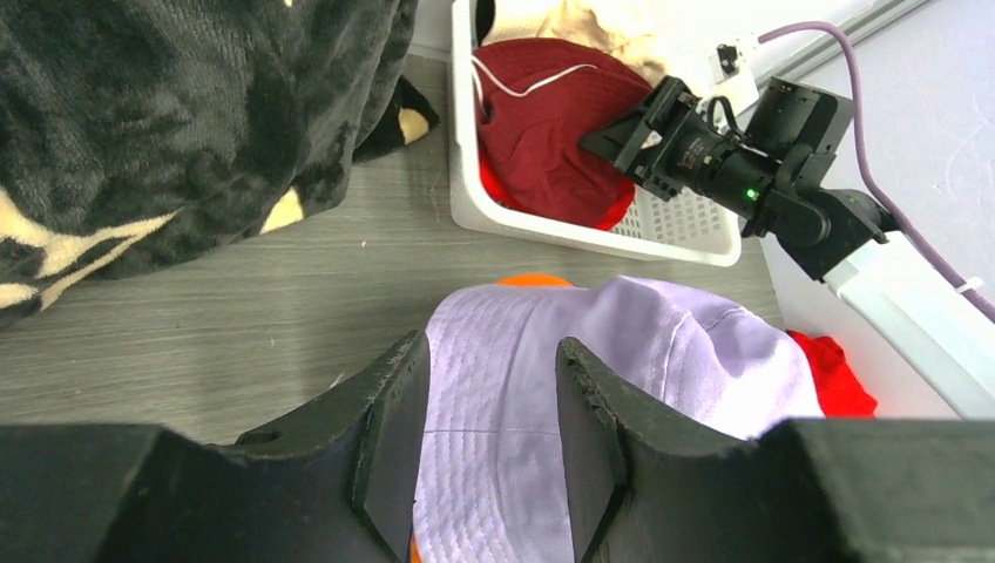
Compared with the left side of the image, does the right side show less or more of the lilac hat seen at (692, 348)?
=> more
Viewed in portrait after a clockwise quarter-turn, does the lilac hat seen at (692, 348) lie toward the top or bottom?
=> bottom
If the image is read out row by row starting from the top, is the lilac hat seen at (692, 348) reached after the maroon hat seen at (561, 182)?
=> yes
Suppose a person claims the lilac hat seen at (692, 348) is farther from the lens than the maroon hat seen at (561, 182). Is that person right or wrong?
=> wrong
